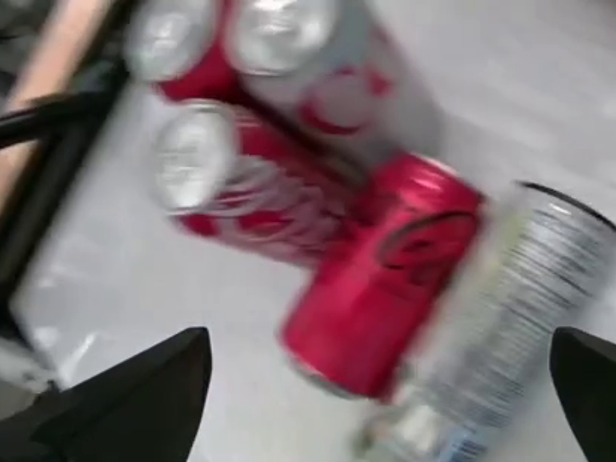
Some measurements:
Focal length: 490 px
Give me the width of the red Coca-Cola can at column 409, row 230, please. 5.6 cm
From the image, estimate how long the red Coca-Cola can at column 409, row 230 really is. 11.7 cm
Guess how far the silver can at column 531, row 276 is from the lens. 20.0 cm
